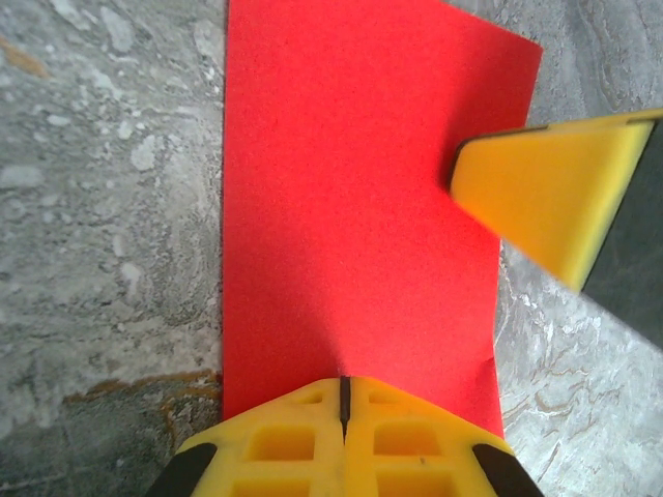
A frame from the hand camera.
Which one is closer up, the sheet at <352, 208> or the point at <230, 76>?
the point at <230, 76>
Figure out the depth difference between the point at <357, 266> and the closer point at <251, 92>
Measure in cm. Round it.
about 2 centimeters
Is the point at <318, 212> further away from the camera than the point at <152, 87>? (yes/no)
yes
